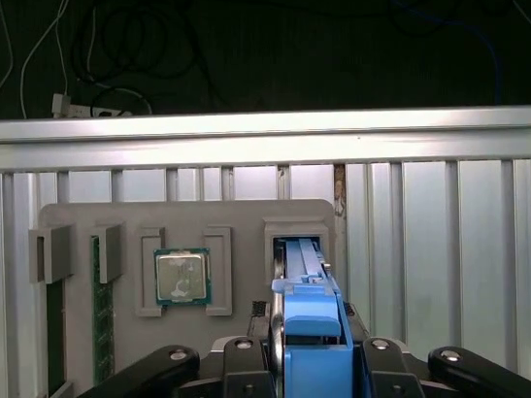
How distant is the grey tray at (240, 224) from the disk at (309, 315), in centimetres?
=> 15.3 centimeters
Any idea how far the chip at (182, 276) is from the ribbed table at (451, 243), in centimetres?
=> 19.0 centimeters
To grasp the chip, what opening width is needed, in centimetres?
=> 3.6 centimeters
